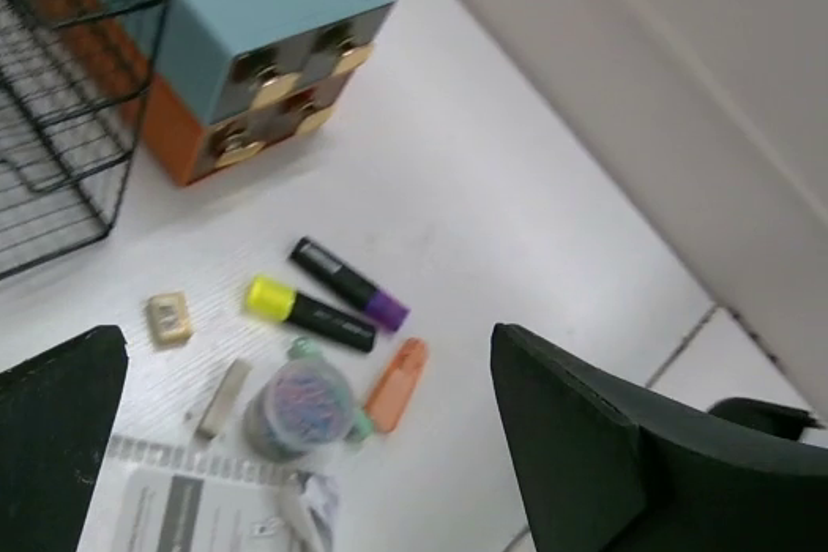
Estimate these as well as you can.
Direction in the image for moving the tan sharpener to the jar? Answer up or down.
down
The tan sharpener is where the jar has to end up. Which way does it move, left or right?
left
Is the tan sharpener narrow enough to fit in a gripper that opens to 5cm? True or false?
true
